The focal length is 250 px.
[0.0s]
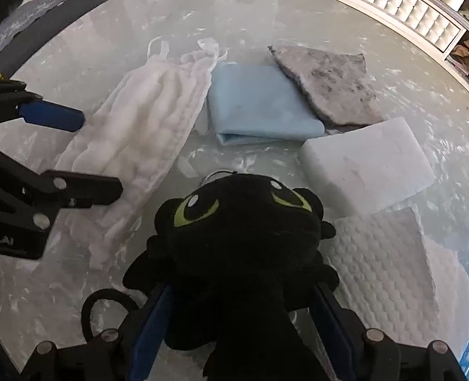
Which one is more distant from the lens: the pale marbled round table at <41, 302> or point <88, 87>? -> Point <88, 87>.
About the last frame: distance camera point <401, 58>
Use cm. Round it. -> 18 centimeters.
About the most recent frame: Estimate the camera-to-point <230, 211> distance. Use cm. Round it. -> 8 centimeters.
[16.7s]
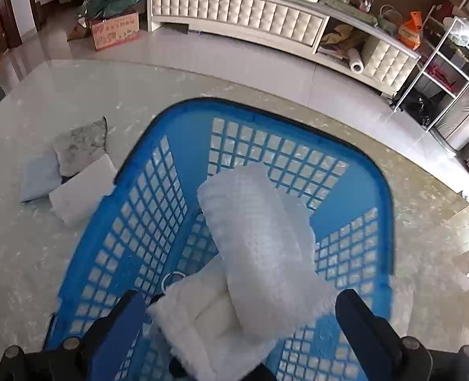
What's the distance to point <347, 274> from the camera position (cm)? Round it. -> 19 centimeters.
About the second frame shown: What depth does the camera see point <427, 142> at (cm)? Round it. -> 119 centimeters.
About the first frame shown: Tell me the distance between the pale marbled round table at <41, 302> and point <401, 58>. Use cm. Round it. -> 35 centimeters.
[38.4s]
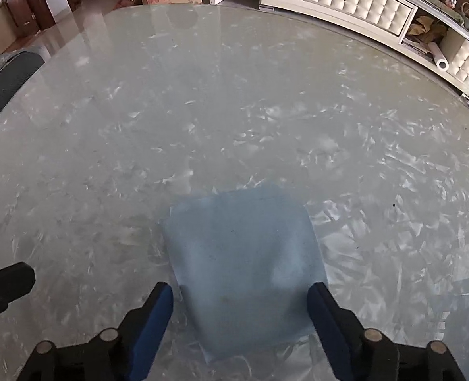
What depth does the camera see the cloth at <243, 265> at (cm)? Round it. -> 11 centimeters.
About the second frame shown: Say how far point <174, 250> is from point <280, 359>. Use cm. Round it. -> 16 centimeters.
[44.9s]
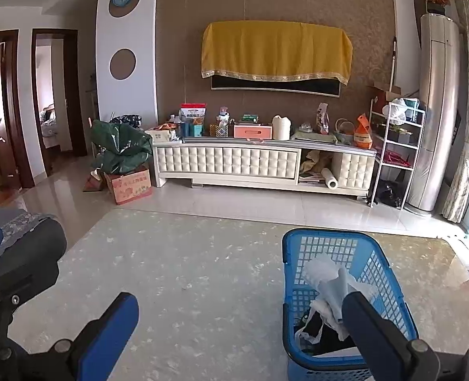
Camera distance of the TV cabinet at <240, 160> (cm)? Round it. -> 175 centimeters.
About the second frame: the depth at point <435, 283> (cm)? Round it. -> 28 centimeters.
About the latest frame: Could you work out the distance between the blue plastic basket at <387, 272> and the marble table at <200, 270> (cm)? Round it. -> 37 centimeters.
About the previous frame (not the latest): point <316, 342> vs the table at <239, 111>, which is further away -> The table at <239, 111>.
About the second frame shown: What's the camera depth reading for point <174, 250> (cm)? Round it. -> 25 centimeters.
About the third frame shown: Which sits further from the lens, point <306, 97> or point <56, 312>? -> Point <306, 97>.
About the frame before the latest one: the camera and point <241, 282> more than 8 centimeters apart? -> Yes.
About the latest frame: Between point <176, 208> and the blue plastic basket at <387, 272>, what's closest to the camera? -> The blue plastic basket at <387, 272>.
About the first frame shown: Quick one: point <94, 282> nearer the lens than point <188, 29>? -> Yes.
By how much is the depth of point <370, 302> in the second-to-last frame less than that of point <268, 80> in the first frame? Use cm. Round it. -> 4 centimeters.
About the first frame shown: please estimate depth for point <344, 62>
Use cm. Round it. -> 16 centimeters.
